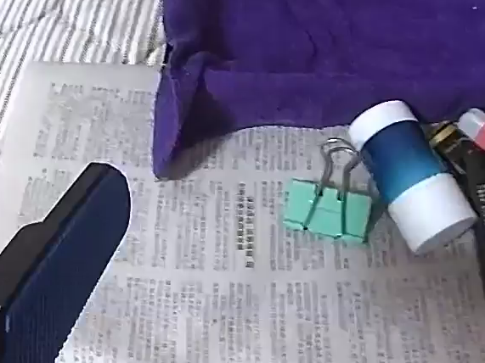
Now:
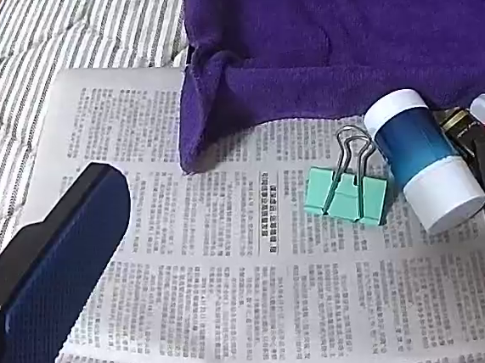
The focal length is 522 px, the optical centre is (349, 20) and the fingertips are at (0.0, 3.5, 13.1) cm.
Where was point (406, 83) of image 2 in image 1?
[395, 94]
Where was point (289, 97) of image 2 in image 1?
[271, 103]
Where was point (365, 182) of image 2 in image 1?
[349, 197]
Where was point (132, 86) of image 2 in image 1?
[105, 83]
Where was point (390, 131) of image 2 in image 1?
[377, 144]
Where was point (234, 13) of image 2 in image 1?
[216, 11]
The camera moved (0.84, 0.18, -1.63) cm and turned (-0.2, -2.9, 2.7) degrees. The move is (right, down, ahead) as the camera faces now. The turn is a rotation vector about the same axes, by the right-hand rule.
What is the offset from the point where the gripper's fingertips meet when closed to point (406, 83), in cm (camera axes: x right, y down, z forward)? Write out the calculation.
Same point in image 1: (395, 94)
Lens distortion: small
Without the rotation = (395, 94) rotated by (0.2, 2.9, -2.7) degrees = (425, 90)
Parallax in x = 425 - 406 = 19 px
Pixels from centre = 425 - 349 = 76 px
Depth = (focal length · move right - pixels from centre · move ahead) / parallax = (522 · 0.84 - 76 · (-1.63)) / 19 = (438.48 - (-123.88)) / 19 = 562.36 / 19 = 29.6 cm
Right of the camera = (x - centre x) · depth / focal length = (406 - 349) · 29.6 / 522 = 3.2 cm
Down from the camera = (y - centre y) · depth / focal length = (83 - 20) · 29.6 / 522 = 3.6 cm
From the fingertips = (right, down, depth) - fingertips = (3.2, 3.6, 29.6) - (0.0, 3.5, 13.1) = (3.2, 0.1, 16.5) cm
If I closed now, would that point be between the fingertips? no
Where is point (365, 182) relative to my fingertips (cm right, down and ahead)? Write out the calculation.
Same point in image 1: (349, 197)
Lens distortion: small
Without the rotation = (349, 197) rotated by (0.2, 2.9, -2.7) degrees = (384, 194)
Parallax in x = 384 - 365 = 19 px
Pixels from centre = 384 - 349 = 35 px
Depth = (focal length · move right - pixels from centre · move ahead) / parallax = (522 · 0.84 - 35 · (-1.63)) / 19 = (438.48 - (-57.05)) / 19 = 495.53 / 19 = 26.1 cm
Right of the camera ≈ 0.9 cm
Down from the camera ≈ 8.4 cm
From the fingertips = (right, down, depth) - fingertips = (0.9, 8.4, 26.1) - (0.0, 3.5, 13.1) = (0.9, 4.9, 13.0) cm
If I closed now, would that point be between the fingertips? no
